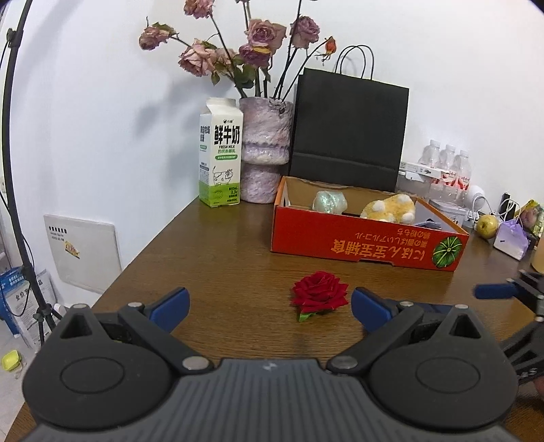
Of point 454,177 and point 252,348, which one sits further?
point 454,177

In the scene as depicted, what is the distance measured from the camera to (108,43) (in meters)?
0.526

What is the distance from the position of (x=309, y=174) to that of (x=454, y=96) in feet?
1.806

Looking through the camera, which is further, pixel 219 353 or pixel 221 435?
pixel 219 353

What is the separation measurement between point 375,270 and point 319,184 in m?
0.263

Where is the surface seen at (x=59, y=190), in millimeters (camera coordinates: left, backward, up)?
(812, -719, 140)

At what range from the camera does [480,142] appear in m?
0.584

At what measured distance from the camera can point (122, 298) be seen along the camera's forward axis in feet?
0.783

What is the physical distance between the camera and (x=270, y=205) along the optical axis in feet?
1.908

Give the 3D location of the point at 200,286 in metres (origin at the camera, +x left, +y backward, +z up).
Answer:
(0.082, -0.282, -0.069)

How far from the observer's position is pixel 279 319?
24.4 centimetres

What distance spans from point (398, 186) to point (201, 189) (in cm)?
47.6

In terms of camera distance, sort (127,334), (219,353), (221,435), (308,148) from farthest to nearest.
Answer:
(308,148) → (219,353) → (127,334) → (221,435)

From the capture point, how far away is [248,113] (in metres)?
0.507

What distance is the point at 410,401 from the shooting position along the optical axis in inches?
1.58

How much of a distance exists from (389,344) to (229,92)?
0.677 m

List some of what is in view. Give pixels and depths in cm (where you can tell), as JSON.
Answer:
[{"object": "apple", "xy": [487, 226], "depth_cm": 51.0}, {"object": "black paper bag", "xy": [350, 126], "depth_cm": 51.7}, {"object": "milk carton", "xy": [221, 153], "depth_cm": 50.2}, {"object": "small purple bag", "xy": [512, 238]}, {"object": "red cardboard box", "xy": [364, 243], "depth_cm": 34.9}, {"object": "yellow plush toy", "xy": [391, 207], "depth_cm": 39.3}]

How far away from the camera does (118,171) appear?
0.689 meters
